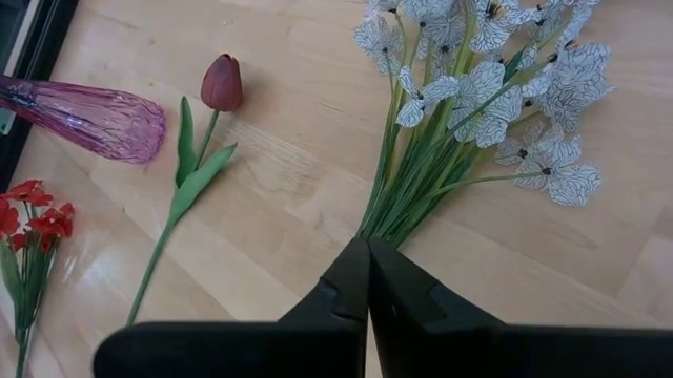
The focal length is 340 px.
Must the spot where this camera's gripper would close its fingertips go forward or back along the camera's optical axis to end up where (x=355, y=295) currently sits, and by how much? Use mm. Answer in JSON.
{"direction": "back", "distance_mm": 43}

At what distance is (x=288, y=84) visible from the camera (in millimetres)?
266

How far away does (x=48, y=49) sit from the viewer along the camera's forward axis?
48.3cm

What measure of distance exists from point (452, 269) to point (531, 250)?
0.134 ft

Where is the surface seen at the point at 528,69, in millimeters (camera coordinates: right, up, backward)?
(86, 55, -151)

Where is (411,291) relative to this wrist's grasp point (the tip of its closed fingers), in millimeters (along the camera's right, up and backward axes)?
(5, -2, 40)

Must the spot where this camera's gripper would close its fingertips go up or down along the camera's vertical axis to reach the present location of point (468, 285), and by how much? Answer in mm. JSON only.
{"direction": "down", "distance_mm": 32}

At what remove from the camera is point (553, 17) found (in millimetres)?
149

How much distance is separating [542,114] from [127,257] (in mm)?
373

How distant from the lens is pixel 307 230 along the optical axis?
239 mm

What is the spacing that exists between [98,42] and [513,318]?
1.795ft

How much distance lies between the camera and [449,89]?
155mm

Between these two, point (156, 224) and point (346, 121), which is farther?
point (156, 224)

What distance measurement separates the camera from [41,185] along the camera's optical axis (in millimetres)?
455

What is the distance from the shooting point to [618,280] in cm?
15.2

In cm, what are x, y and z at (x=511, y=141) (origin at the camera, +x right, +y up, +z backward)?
(9.2, 2.7, -17.7)

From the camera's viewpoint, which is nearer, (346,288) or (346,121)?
(346,288)

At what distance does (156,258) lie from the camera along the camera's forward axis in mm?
317

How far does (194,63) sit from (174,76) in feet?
0.101

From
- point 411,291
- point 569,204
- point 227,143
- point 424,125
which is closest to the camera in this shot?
point 411,291

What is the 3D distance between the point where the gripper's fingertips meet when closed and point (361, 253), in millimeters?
20

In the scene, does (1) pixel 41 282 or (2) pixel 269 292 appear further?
(1) pixel 41 282

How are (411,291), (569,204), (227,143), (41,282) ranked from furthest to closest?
(41,282), (227,143), (569,204), (411,291)

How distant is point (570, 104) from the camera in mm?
159

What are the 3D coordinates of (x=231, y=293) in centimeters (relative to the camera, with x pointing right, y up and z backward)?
(-8.3, -8.0, -26.5)

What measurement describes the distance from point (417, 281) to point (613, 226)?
5.47 inches

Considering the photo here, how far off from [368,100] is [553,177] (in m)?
0.121
